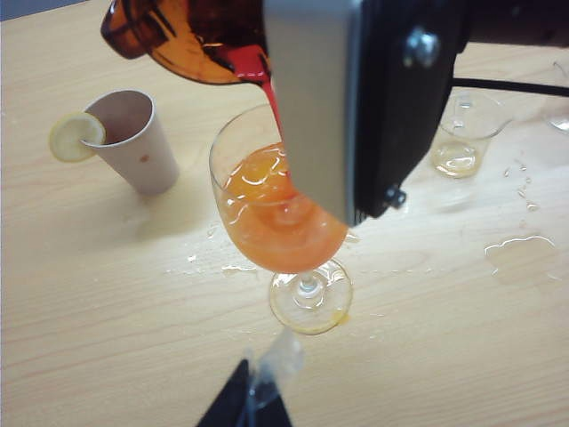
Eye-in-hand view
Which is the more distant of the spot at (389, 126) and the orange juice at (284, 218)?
The orange juice at (284, 218)
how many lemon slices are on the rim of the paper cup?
just one
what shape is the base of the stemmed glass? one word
round
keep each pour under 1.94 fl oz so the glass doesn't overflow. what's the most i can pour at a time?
under 1.94 fl oz
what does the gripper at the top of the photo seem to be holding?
it seems to be holding a brown see-through bottle that's pouring red liquid.
